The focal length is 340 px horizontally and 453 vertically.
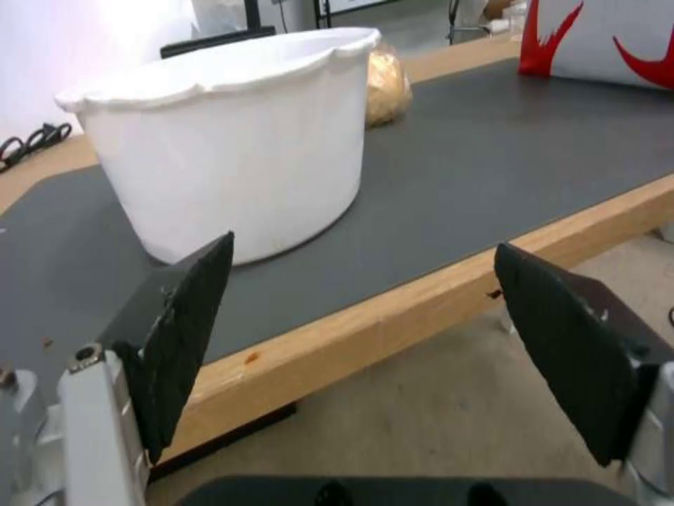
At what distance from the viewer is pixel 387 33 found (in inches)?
117.28

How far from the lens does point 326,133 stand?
22.8 cm

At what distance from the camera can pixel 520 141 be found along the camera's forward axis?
0.333 meters

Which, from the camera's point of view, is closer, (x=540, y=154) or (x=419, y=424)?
(x=540, y=154)

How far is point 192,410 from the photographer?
0.159m

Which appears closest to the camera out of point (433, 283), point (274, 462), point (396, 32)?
point (433, 283)

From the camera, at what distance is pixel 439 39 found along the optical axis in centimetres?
317.1

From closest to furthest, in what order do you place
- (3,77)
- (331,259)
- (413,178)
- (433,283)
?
(433,283) < (331,259) < (413,178) < (3,77)

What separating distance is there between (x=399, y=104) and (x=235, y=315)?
1.005ft

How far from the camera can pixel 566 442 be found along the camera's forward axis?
92.4cm

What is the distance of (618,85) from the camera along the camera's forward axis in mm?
423

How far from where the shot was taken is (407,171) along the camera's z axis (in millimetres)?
315

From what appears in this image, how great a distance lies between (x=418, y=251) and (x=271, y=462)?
924 millimetres

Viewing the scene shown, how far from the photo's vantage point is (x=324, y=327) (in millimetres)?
182

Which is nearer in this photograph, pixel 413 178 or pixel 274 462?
pixel 413 178

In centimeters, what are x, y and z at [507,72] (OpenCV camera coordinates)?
(28.2, -22.3, 55.7)

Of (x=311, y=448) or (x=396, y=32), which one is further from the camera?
(x=396, y=32)

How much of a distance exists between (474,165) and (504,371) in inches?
38.39

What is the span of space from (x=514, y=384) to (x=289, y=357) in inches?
43.72

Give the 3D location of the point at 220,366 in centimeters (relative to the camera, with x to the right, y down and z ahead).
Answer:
(-5.9, 4.3, 17.2)

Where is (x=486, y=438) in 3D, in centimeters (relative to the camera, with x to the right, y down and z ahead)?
(42.8, 39.7, 95.8)

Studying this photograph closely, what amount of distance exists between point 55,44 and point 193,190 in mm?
651

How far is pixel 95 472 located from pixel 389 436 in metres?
1.031
